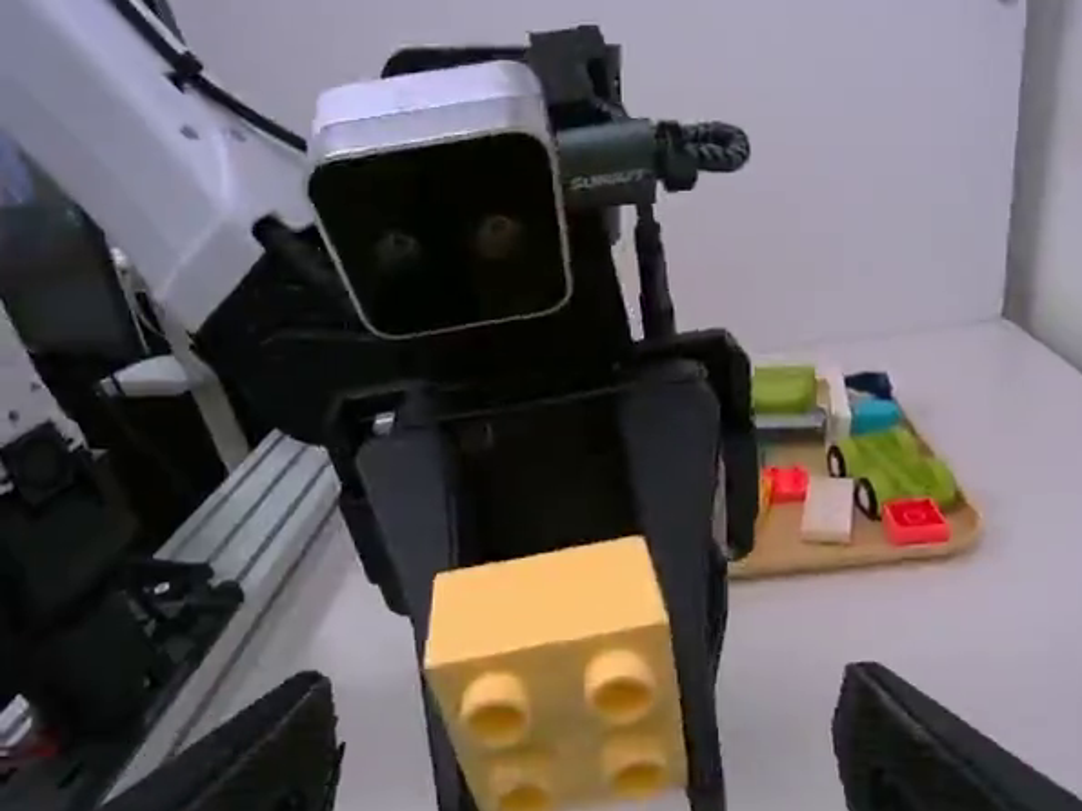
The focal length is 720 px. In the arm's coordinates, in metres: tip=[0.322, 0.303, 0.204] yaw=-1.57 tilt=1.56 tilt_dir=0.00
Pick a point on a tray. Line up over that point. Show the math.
Tray: at (871, 550)
Spot straight below the gripper: (589, 706)
Gap right in the image ≈ 0.149 m
Gap up in the image ≈ 0.314 m
Image right, in the arm's axes = (cos(yaw), sin(yaw)) = (cos(-1.57), sin(-1.57)) = (0.001, -1.000)
Image up, in the arm's axes = (-sin(yaw), cos(yaw)) = (1.000, 0.001)
Move = gap right × image right + gap up × image up = 0.149 × (0.001, -1.000) + 0.314 × (1.000, 0.001) = (0.314, -0.149) m
New position = tip + move = (0.322, 0.303) + (0.314, -0.149) = (0.636, 0.154) m
Length of the move = √(0.314² + (-0.149)²) = 0.348 m
Lined up before moving (within 0.02 m)? 0.348 ≥ 0.02, so no
